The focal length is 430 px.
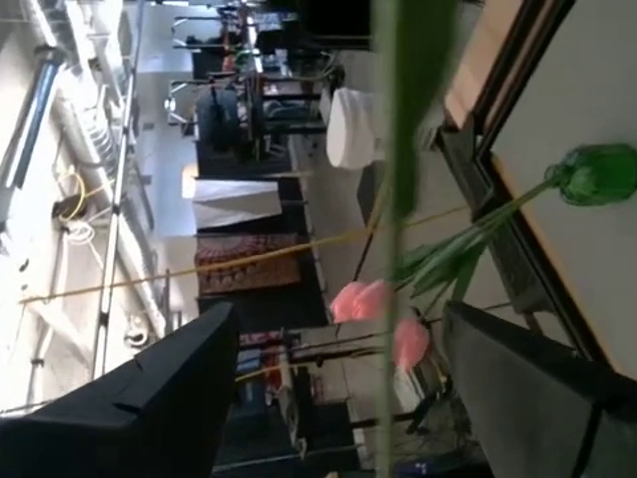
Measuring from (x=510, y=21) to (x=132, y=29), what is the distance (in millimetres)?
5247

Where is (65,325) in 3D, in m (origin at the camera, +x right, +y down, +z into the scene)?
(-2.272, 0.781, 3.795)

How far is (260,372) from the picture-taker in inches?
108.08

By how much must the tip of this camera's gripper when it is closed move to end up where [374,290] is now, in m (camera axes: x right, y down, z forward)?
(0.047, 0.030, 0.318)

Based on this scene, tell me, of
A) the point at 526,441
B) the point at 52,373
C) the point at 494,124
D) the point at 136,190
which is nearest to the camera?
the point at 526,441

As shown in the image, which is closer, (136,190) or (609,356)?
(609,356)

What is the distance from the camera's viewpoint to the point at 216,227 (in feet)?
19.437

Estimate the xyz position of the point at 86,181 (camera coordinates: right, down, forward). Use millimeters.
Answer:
(-2694, -671, 4940)

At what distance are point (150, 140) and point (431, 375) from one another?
4236mm

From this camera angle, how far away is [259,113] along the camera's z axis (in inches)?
171.00

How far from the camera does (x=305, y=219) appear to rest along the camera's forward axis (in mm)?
6283

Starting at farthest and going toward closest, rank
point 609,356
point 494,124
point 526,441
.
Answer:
point 494,124 > point 609,356 > point 526,441

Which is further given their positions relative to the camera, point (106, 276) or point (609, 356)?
point (106, 276)

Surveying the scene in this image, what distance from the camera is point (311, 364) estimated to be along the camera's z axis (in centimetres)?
289.2

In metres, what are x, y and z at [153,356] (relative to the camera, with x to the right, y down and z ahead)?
(-0.027, 0.019, 0.069)

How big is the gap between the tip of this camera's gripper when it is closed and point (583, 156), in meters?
0.460

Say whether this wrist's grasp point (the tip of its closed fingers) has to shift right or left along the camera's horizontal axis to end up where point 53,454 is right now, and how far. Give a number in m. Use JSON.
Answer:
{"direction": "left", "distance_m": 0.033}

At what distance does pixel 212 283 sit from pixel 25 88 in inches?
111.57

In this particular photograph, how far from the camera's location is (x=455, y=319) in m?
0.102

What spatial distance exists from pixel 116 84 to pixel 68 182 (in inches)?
49.54

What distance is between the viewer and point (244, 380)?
8.971 ft

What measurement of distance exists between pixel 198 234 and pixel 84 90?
2.152 m

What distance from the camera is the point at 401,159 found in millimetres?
94

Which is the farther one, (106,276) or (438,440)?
(106,276)

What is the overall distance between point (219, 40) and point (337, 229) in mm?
2493

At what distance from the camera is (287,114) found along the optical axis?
4.744m

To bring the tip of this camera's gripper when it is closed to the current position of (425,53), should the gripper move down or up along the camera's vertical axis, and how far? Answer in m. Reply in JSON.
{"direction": "up", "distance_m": 0.057}
